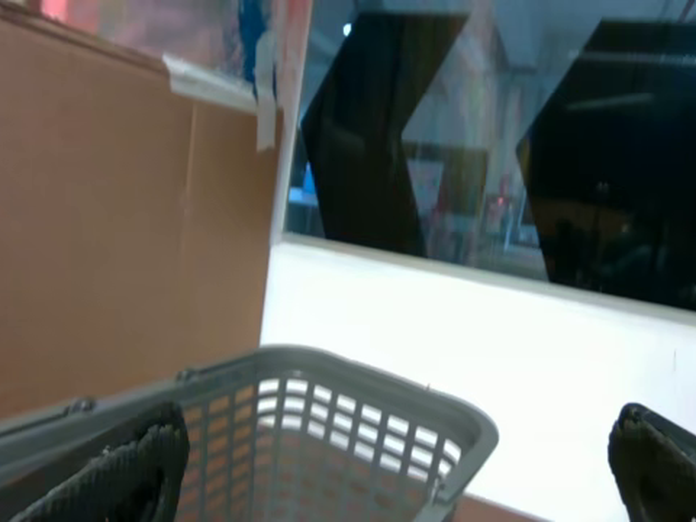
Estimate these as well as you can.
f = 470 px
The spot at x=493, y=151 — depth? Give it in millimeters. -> about 754 mm
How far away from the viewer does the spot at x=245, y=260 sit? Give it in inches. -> about 33.3 in
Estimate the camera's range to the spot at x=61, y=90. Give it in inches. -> about 20.4 in
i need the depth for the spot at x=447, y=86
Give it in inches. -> about 30.6 in
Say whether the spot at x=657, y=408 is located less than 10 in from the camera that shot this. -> no
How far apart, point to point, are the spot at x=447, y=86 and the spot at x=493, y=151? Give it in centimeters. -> about 13.6 cm
